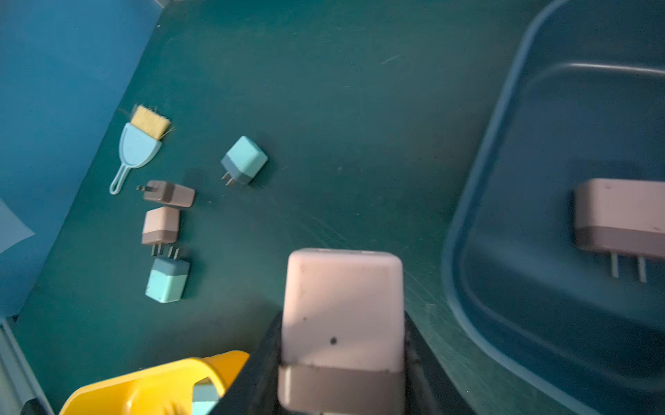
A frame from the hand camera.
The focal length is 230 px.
Pixel column 478, row 393 is at a depth of 0.18 meters.
From the viewpoint of this photo, pixel column 163, row 150 is 0.41 meters away.
From the viewpoint of this photo, pixel column 573, row 314 is 0.17 meters away.
